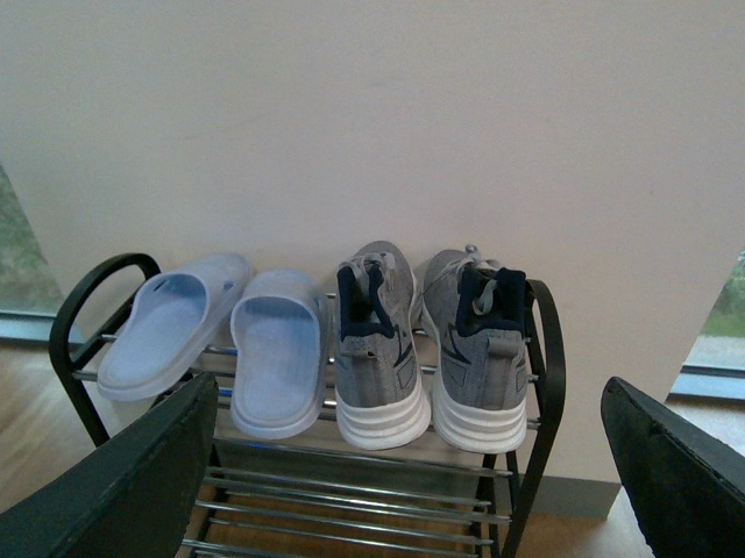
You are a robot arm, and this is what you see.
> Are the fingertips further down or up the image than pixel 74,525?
Up.
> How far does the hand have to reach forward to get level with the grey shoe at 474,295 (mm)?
253 millimetres.
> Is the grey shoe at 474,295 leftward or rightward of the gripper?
Right.
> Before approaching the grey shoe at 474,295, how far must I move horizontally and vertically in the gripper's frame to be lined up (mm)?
Right by 75 millimetres; down by 131 millimetres.
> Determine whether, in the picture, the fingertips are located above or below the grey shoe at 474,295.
Below.
